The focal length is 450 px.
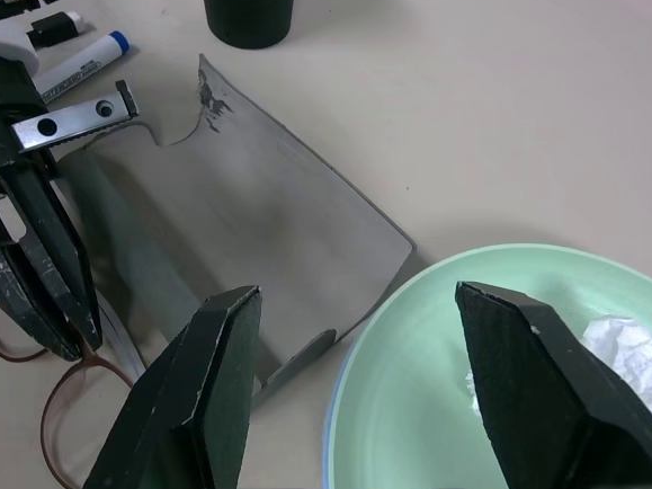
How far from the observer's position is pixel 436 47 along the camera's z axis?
30.2 centimetres

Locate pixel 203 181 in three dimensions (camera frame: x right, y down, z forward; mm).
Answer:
(-61, -31, 217)

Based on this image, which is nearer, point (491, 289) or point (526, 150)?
point (491, 289)

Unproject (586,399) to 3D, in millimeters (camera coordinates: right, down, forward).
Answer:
(36, 21, 62)

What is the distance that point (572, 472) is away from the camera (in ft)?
0.213

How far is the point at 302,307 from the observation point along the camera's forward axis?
0.196 metres

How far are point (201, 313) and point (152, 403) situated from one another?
0.019 m

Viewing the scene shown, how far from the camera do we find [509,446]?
0.080m

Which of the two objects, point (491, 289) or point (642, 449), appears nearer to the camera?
point (642, 449)

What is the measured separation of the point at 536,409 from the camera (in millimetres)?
70

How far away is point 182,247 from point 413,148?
13.9cm

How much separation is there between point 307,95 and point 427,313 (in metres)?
0.148

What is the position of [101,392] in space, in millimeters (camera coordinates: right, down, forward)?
(-86, 57, 166)

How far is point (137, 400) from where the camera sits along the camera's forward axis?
0.062 m

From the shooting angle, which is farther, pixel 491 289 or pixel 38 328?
pixel 38 328

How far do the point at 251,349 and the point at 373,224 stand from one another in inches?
5.44

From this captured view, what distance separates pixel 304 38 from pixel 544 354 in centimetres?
26.9

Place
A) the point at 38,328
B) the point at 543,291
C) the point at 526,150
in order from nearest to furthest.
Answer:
1. the point at 38,328
2. the point at 543,291
3. the point at 526,150

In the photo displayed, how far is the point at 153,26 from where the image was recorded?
0.269m

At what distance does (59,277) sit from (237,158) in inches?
4.18

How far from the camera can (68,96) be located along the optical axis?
0.753ft

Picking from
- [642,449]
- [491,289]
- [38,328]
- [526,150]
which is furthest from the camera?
[526,150]

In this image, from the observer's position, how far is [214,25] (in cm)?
25.5
